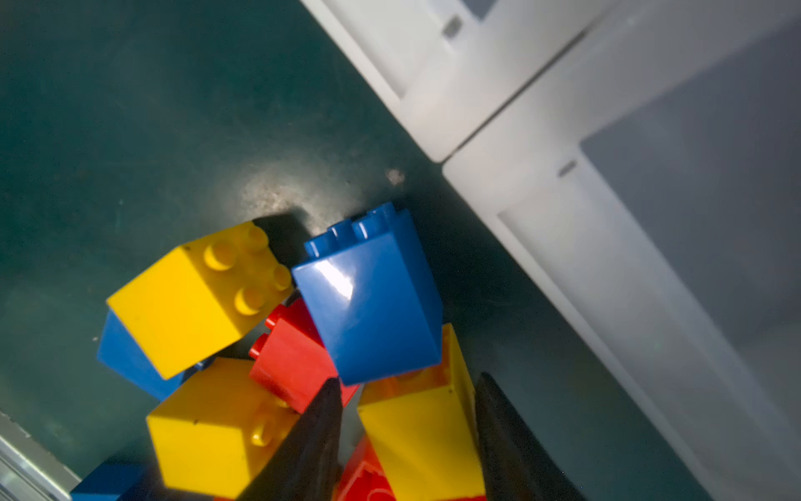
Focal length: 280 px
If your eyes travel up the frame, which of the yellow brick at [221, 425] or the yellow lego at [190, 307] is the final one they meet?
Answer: the yellow lego
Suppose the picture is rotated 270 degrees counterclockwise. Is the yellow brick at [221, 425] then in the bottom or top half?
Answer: top
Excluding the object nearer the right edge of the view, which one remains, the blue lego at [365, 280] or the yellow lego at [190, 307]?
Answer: the yellow lego
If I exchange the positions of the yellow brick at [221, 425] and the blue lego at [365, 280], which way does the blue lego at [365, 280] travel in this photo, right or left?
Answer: left
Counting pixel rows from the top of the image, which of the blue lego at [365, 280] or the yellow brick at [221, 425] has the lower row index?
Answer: the blue lego
